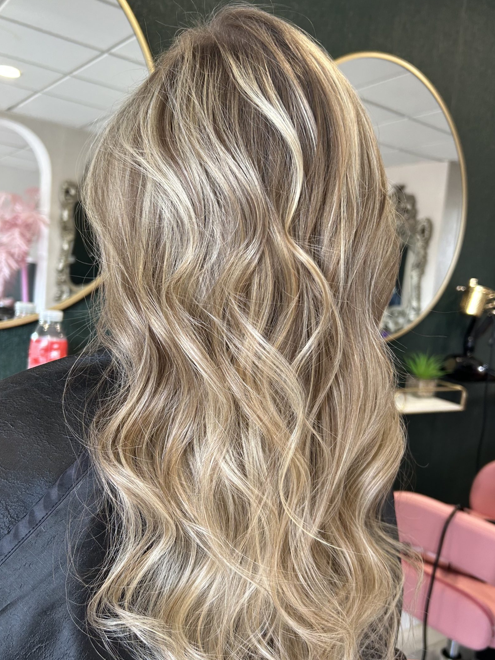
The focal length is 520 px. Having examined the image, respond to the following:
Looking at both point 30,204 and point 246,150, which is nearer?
point 246,150

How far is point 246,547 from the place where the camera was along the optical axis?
0.55 m

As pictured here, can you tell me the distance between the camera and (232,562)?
535 millimetres

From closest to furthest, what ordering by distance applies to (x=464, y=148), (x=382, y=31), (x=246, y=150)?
(x=246, y=150) < (x=382, y=31) < (x=464, y=148)

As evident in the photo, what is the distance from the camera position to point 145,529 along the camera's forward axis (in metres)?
0.52

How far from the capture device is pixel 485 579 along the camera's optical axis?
1.09 metres

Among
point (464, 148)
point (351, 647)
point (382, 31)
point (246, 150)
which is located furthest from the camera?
point (464, 148)

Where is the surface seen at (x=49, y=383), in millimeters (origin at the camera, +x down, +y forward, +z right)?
(54, 532, -202)

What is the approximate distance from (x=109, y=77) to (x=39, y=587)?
49.1 inches

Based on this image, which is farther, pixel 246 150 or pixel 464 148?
pixel 464 148

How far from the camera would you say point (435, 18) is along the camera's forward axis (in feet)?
6.67

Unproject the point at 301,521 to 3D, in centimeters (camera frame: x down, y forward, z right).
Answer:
(21, 57, 6)

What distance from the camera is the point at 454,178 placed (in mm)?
2187

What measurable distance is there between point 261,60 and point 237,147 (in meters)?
0.10

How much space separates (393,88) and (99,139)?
1.65 m

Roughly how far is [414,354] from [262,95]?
1806mm

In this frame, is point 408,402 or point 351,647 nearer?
point 351,647

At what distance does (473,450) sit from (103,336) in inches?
89.8

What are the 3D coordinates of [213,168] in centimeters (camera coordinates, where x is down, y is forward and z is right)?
(-16, 51, -3)

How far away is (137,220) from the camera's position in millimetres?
536

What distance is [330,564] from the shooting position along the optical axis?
622mm

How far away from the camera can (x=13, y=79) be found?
4.03 ft

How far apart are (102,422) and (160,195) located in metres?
0.23
